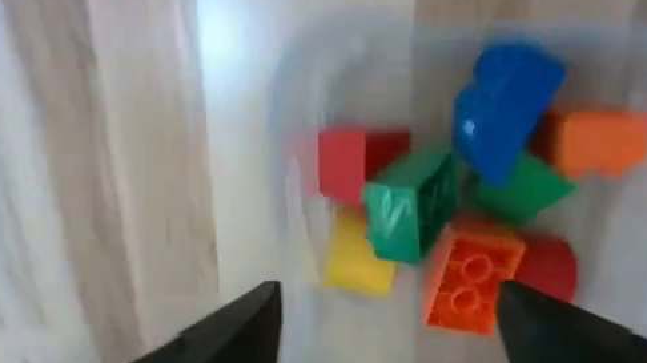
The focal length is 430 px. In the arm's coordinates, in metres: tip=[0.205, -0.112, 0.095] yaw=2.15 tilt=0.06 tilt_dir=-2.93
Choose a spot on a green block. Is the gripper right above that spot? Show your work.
Green block: at (412, 192)
Where the gripper would land: (373, 239)
Error right in the image ~ 0.012 m
Error up in the image ~ 0.020 m
Image right, in the arm's axes = (cos(yaw), sin(yaw)) = (cos(2.15), sin(2.15)) = (-0.547, 0.837)
Image up, in the arm's axes = (-sin(yaw), cos(yaw)) = (-0.837, -0.547)
Move = error right * image right + error up * image up = 0.012 * (-0.547, 0.837) + 0.020 * (-0.837, -0.547) = (-0.023, -0.001) m
Goal = tip + move = (0.205, -0.112) + (-0.023, -0.001) = (0.182, -0.113) m
Length of the move = sqrt((-0.023)**2 + (-0.001)**2) = 0.023 m
Lined up (within 0.02 m)? 0.023 >= 0.02, so no
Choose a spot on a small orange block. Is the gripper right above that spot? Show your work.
Small orange block: at (479, 250)
Where the gripper would land: (373, 239)
Error right in the image ~ 0.046 m
Error up in the image ~ -0.011 m
Image right, in the arm's axes = (cos(yaw), sin(yaw)) = (cos(2.15), sin(2.15)) = (-0.547, 0.837)
Image up, in the arm's axes = (-sin(yaw), cos(yaw)) = (-0.837, -0.547)
Move = error right * image right + error up * image up = 0.046 * (-0.547, 0.837) + (-0.011) * (-0.837, -0.547) = (-0.016, 0.045) m
Goal = tip + move = (0.205, -0.112) + (-0.016, 0.045) = (0.189, -0.067) m
Length of the move = sqrt((-0.016)**2 + 0.045**2) = 0.048 m
Lined up (within 0.02 m)? 0.048 >= 0.02, so no
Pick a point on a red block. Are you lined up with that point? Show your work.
Red block: at (547, 271)
Where the gripper would land: (373, 239)
Error right in the image ~ 0.078 m
Error up in the image ~ -0.023 m
Image right, in the arm's axes = (cos(yaw), sin(yaw)) = (cos(2.15), sin(2.15)) = (-0.547, 0.837)
Image up, in the arm's axes = (-sin(yaw), cos(yaw)) = (-0.837, -0.547)
Move = error right * image right + error up * image up = 0.078 * (-0.547, 0.837) + (-0.023) * (-0.837, -0.547) = (-0.023, 0.078) m
Goal = tip + move = (0.205, -0.112) + (-0.023, 0.078) = (0.182, -0.034) m
Length of the move = sqrt((-0.023)**2 + 0.078**2) = 0.081 m
Lined up (within 0.02 m)? 0.081 >= 0.02, so no
